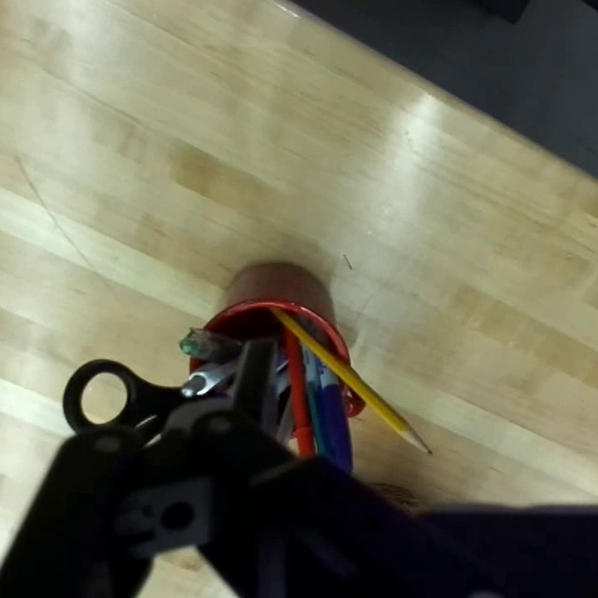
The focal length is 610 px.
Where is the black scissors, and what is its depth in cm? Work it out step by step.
Location: (154, 399)
Edges: (64, 392), (176, 407)
Size in pixels = sqrt((176 - 64)^2 + (407 - 392)^2) = 113 px
Actual size ≈ 5.7 cm
Depth = focal length * actual size / size in pixels = 610 * 5.7 / 113 = 30.8 cm
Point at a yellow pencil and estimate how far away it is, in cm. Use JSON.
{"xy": [330, 360], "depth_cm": 33.6}
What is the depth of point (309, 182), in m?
0.385
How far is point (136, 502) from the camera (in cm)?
10.2
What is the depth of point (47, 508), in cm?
9.0
